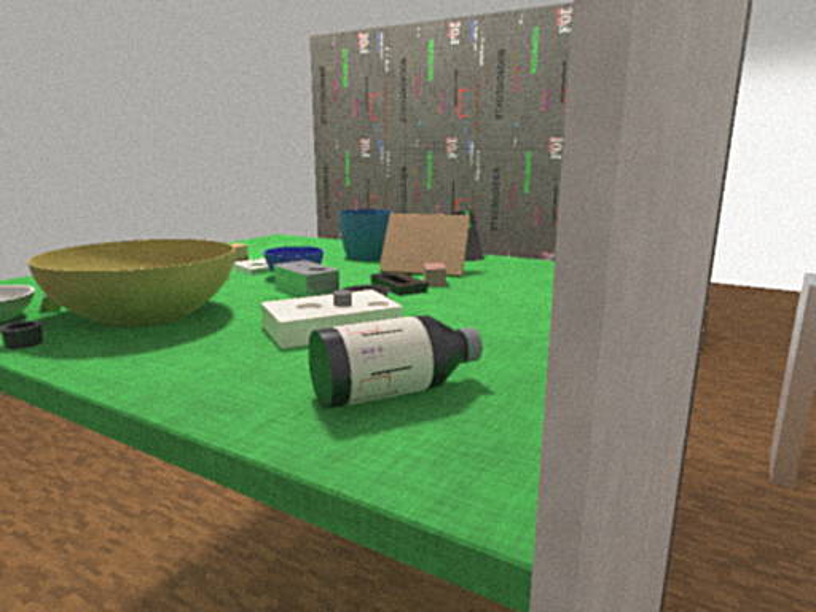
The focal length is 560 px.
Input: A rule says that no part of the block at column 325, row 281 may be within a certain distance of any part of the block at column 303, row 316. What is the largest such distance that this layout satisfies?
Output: 0.09 metres.
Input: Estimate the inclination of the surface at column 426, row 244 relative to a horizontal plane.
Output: 53°.
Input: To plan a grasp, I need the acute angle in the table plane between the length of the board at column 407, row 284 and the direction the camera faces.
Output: 28°.
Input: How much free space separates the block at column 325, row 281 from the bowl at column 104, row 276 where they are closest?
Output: 0.08 metres.
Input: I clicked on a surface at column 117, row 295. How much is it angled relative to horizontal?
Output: 64°.
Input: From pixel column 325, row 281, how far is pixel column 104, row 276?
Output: 0.28 metres.
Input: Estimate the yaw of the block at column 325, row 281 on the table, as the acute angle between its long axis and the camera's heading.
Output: 40°.
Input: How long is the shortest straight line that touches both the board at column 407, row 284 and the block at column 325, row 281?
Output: 0.07 metres.
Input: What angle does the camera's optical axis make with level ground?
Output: 15°.
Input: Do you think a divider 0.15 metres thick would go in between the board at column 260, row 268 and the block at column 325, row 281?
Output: No.
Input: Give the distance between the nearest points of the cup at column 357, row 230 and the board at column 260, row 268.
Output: 0.13 metres.
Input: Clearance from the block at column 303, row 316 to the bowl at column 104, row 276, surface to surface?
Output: 0.06 metres.
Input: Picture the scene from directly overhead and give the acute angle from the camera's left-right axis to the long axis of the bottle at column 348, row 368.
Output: 26°.
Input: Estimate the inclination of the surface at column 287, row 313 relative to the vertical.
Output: 89°.
